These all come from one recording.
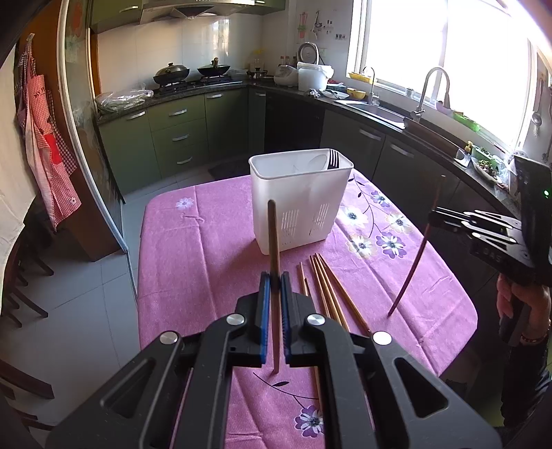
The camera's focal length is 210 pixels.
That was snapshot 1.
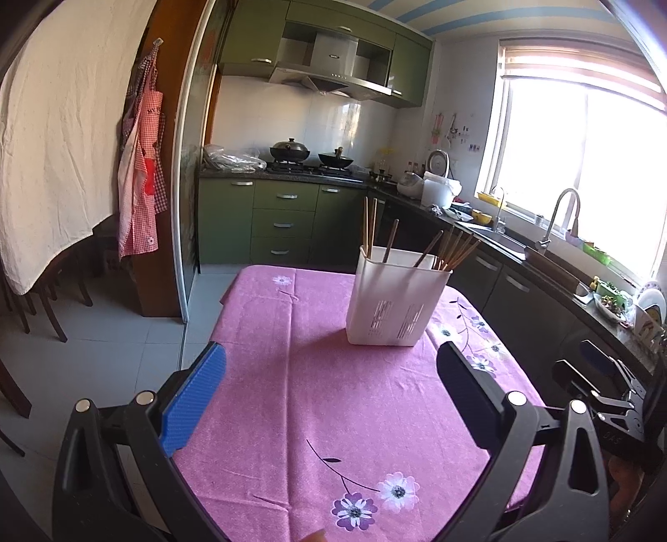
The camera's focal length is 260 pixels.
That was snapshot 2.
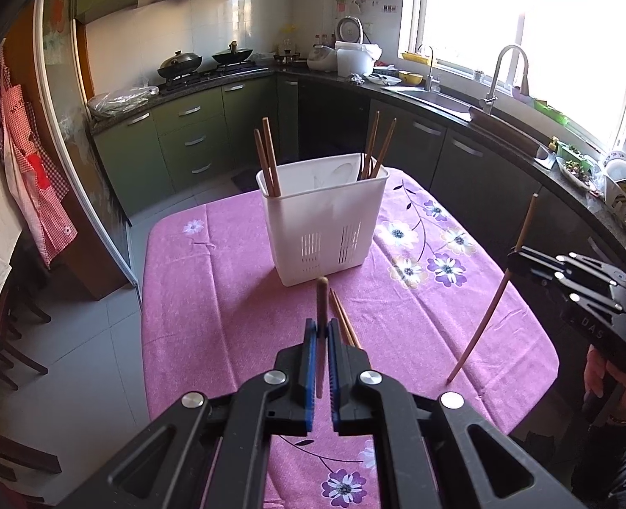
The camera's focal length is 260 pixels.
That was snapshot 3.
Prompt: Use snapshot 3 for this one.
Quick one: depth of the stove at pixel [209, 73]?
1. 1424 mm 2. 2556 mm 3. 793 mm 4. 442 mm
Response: 1

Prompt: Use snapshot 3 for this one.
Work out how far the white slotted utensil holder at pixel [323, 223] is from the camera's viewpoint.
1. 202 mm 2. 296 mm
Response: 2

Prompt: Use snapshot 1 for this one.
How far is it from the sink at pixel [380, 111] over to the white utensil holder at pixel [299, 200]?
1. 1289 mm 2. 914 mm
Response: 1

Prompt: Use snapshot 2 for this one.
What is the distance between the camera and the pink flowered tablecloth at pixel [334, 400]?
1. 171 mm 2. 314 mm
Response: 2

